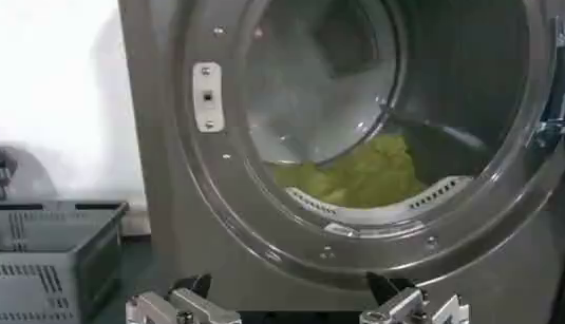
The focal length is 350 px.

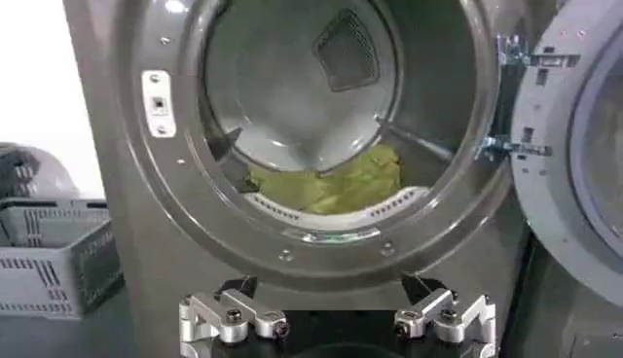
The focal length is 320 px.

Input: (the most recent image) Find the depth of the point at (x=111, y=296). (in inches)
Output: 23.8 in
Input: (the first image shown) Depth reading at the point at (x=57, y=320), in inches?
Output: 21.5 in
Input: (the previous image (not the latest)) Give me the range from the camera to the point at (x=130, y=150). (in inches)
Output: 28.6 in
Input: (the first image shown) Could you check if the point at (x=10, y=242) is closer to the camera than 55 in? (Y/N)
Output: Y
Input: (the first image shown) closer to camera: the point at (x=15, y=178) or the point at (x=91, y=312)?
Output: The point at (x=91, y=312)
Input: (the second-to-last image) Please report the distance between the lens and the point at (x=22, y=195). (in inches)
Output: 29.4 in
